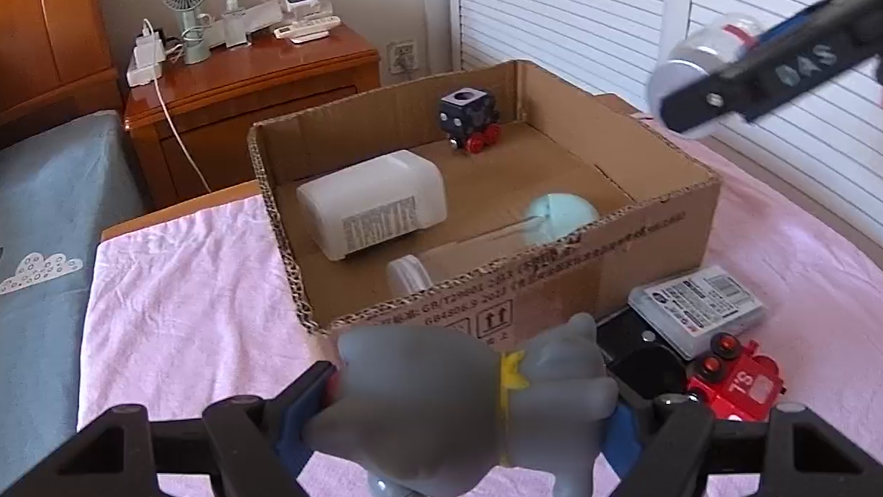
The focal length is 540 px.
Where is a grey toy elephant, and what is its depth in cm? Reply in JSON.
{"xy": [460, 410], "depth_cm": 11.4}
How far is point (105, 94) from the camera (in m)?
0.867
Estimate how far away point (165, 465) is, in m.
0.079
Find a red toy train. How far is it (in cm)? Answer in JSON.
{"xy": [736, 385], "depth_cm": 24.0}
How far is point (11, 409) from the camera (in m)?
0.352
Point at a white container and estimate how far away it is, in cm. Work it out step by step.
Location: (373, 203)
Edge pixels: (311, 225), (443, 177)
Span in the image = √((443 − 311)² + (225 − 177)²) = 140 px
Actual span ≈ 8.8 cm
Distance from the camera = focal length × actual span / span in the image = 540 × 8.8 / 140 = 33.9 cm
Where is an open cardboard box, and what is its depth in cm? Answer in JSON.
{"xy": [642, 228], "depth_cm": 28.1}
